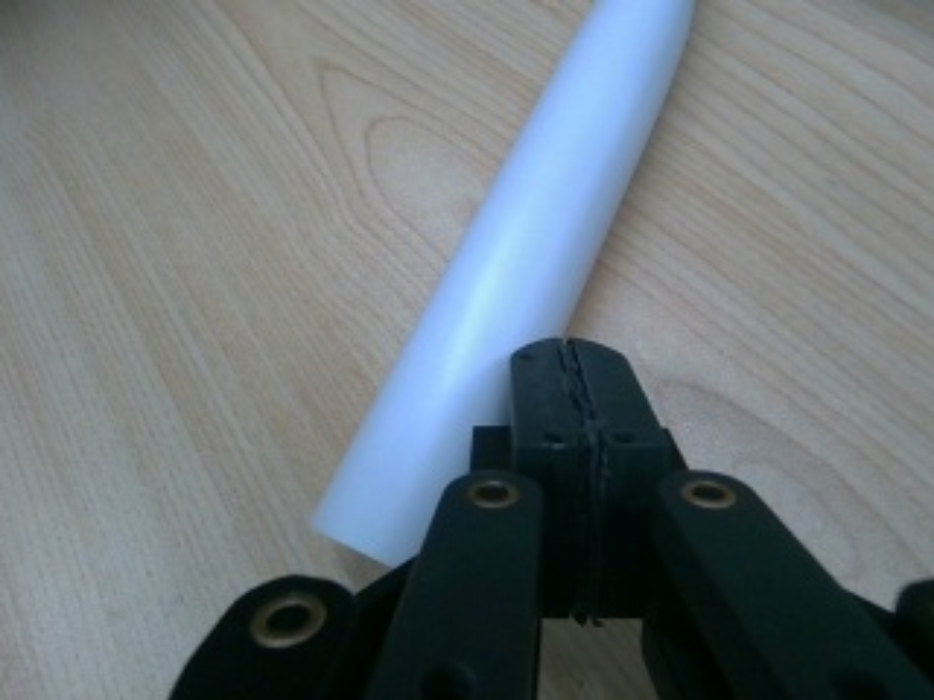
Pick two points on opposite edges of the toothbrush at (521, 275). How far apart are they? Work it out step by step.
Real size ≈ 2.6 cm
Edge pixels: (462, 243), (576, 304)
Apparent size = √((576 - 462)² + (304 - 243)²) = 129 px
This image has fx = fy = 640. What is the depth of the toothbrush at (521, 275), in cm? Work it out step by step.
Distance from the camera = focal length · real size / apparent size = 640 · 2.6 / 129 = 12.9 cm
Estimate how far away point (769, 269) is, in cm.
12.7
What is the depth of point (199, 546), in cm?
12.0
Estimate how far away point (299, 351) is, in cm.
13.5
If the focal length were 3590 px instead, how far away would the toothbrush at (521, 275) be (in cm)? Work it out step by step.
Distance from the camera = focal length · real size / apparent size = 3590 · 2.6 / 129 = 72.4 cm
